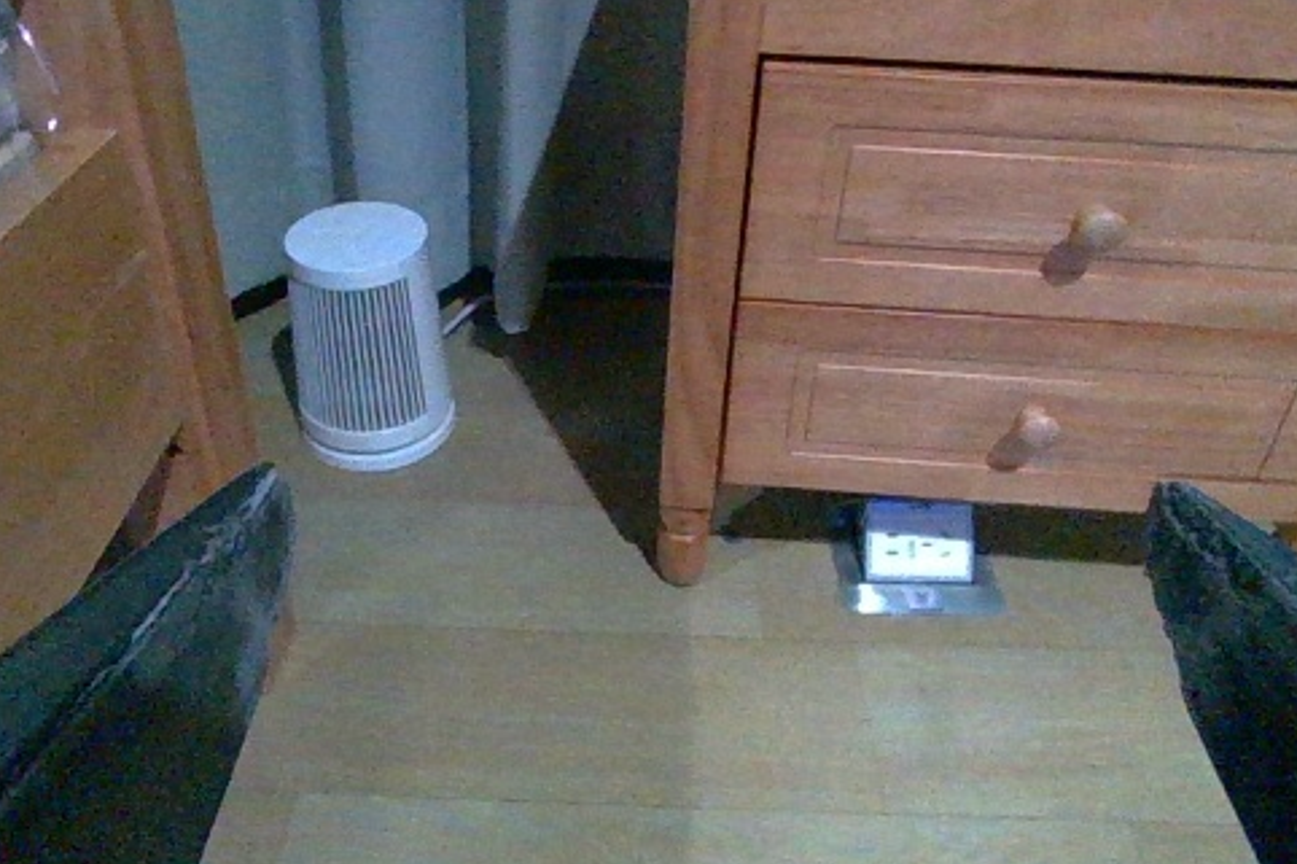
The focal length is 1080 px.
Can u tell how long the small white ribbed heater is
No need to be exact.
214 mm

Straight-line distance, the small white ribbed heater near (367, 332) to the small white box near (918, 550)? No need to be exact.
436 mm

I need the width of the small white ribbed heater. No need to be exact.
116 mm

